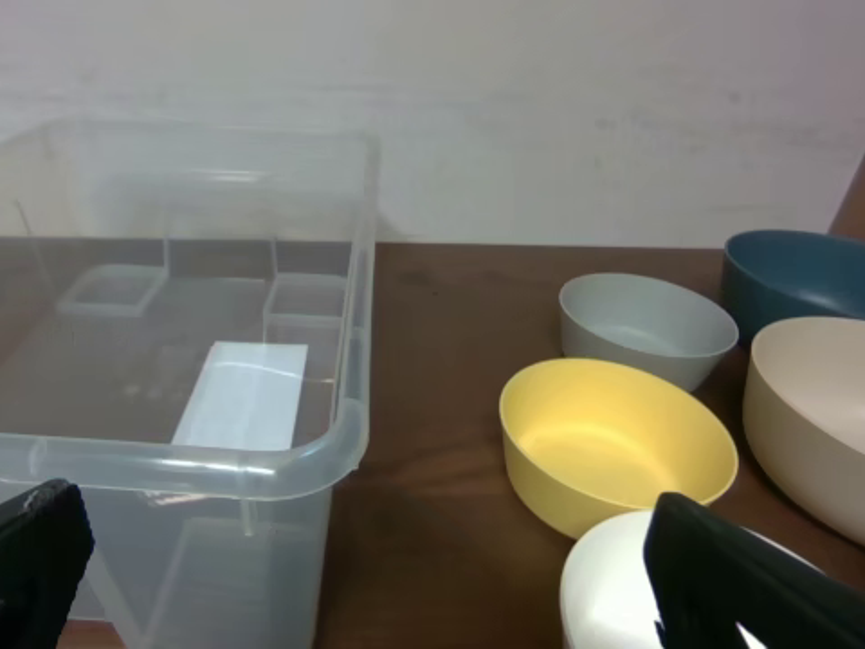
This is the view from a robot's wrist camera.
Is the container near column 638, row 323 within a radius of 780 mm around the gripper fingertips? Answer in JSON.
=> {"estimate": true}
